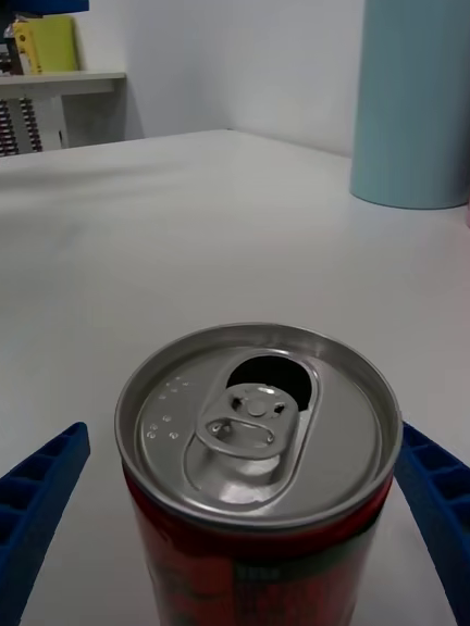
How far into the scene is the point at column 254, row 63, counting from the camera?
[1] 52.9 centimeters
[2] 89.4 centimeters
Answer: 2
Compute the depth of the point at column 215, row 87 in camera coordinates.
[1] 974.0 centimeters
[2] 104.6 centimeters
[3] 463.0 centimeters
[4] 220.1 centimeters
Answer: 2
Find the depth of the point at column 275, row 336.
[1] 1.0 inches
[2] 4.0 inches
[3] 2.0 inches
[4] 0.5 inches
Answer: 2
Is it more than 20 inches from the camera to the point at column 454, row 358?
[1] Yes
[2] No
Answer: 2
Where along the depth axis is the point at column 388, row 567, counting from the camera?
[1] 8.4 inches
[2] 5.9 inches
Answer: 2
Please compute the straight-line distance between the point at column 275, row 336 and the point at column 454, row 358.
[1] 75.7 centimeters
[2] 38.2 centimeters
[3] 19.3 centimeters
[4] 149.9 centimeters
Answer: 3
